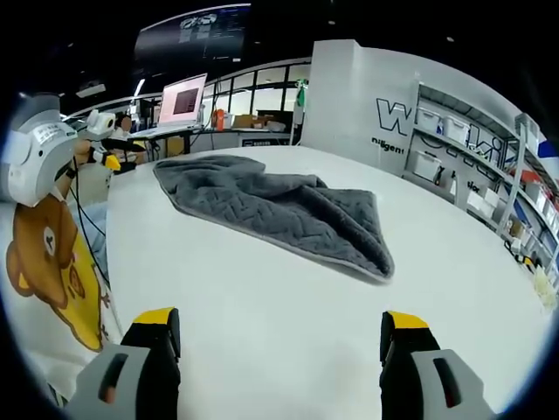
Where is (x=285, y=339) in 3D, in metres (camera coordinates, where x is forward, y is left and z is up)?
(0.132, -0.004, -0.096)

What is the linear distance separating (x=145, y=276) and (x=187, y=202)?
157mm

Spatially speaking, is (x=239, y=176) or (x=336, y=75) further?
(x=336, y=75)

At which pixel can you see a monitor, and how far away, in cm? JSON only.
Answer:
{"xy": [182, 101], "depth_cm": 62.7}

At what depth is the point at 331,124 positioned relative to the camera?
2589mm

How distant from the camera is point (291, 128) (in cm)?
270.9

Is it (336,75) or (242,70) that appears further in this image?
(242,70)

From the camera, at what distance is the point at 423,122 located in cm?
140.0

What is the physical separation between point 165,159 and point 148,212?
53.0cm

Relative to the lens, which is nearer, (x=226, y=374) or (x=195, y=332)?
(x=226, y=374)

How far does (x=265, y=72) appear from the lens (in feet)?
10.90

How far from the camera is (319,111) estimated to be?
8.491 feet

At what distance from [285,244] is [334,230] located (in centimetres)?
8.3

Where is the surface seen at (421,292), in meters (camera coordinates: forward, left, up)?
(0.180, -0.188, -0.092)

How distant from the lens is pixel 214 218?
268 millimetres

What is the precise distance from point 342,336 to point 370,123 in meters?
3.03

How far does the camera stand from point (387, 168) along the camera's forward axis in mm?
2409

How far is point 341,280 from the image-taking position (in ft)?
0.65
